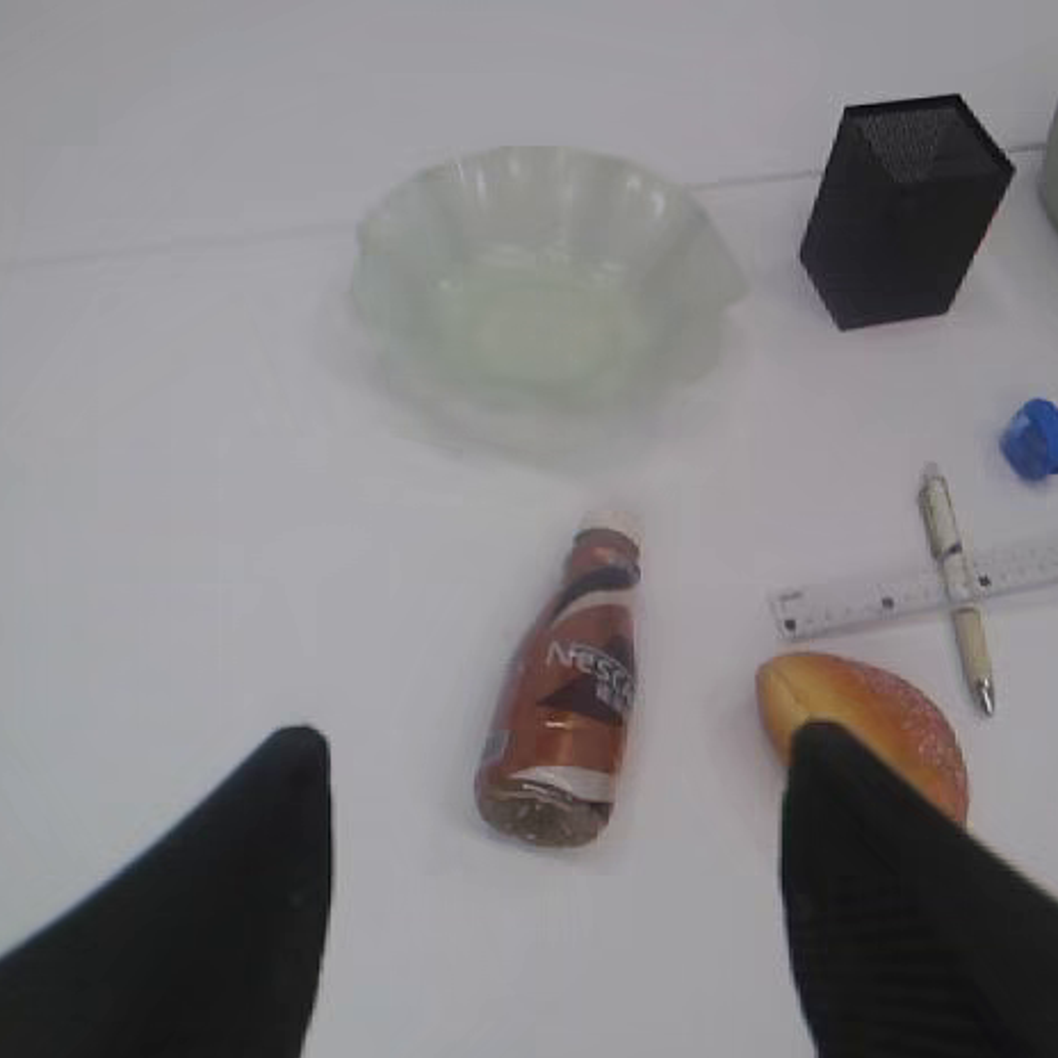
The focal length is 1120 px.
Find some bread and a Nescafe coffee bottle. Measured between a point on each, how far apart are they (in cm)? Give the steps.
Bread: pixel (863, 696), depth: about 47.1 cm
Nescafe coffee bottle: pixel (559, 730), depth: about 45.6 cm
Difference across the image: about 12.8 cm
Depth difference = 47.1 - 45.6 = 1.5 cm
Distance = sqrt(difference across the image^2 + depth difference^2) = sqrt(12.8^2 + 1.5^2) = 12.9 cm
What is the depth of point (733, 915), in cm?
47.6
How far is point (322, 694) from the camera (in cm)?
52.6
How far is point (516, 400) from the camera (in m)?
0.62
